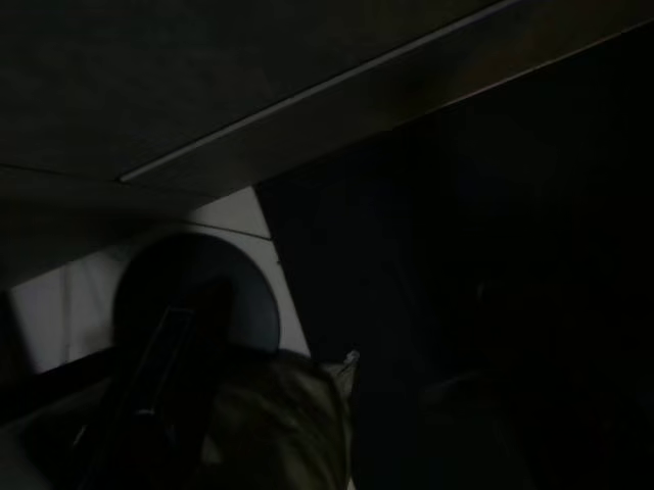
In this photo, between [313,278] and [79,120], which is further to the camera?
[313,278]

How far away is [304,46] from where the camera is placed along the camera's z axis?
0.972 ft

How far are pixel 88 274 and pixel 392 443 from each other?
25.69 inches

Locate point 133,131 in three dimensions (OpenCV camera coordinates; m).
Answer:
(-0.159, -0.087, 0.327)

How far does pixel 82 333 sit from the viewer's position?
32.23 inches

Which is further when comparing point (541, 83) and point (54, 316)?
point (54, 316)

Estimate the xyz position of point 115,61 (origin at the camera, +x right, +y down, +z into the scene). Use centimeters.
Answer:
(-12.4, -10.2, 23.5)

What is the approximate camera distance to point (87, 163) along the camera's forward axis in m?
0.358

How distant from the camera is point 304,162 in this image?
2.307ft

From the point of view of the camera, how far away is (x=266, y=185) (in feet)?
2.390

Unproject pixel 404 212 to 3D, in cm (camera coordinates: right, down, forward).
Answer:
(11.6, -4.6, 68.2)

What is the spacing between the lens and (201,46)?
252mm

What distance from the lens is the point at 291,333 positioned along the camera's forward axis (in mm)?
734

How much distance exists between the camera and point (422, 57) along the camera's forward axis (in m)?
0.391

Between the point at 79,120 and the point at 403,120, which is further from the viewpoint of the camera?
the point at 403,120

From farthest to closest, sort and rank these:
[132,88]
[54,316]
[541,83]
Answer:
1. [54,316]
2. [541,83]
3. [132,88]

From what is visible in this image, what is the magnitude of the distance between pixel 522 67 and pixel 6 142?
2.002ft

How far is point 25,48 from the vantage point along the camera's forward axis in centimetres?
20.2

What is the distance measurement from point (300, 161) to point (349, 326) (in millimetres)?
290

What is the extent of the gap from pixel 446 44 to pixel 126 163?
1.040ft

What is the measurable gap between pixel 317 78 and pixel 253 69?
69mm

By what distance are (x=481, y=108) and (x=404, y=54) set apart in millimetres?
321

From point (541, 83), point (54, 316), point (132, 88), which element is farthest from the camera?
point (54, 316)
